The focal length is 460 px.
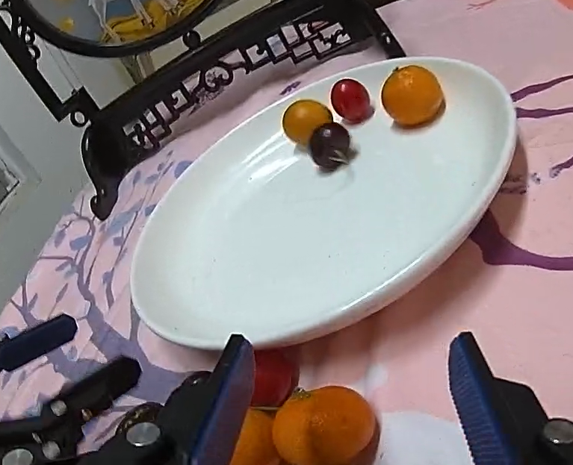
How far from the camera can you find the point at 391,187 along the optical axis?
0.263 metres

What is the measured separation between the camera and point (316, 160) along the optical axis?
31.0 cm

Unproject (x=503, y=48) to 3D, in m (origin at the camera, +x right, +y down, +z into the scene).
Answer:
(0.173, -0.152, 0.324)

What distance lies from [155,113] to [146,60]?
1081mm

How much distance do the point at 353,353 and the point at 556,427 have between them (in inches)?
5.31

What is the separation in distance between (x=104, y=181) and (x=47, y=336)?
12.74 inches

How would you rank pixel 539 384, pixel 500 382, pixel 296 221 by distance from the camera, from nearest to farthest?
1. pixel 500 382
2. pixel 539 384
3. pixel 296 221

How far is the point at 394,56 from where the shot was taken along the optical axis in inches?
15.89

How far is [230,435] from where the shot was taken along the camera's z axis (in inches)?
3.74

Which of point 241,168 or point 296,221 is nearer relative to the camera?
point 296,221

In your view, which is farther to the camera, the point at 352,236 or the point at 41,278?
the point at 41,278

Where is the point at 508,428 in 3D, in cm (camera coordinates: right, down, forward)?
(4.1, 3.8, 7.5)

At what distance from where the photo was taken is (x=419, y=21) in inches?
17.85

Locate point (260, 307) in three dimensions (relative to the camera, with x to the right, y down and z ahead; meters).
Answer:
(-0.015, 0.040, 0.248)

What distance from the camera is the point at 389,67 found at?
328mm

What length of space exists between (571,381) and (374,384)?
3.20 inches

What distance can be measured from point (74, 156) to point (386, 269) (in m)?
1.395

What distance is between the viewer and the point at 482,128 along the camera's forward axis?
0.785 ft

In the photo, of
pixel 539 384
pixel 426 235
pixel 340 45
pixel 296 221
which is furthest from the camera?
pixel 340 45

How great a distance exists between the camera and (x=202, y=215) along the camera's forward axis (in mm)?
345

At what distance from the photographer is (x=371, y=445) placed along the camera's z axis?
165 mm

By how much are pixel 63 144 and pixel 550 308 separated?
1.472 metres

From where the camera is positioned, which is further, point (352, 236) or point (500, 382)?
point (352, 236)
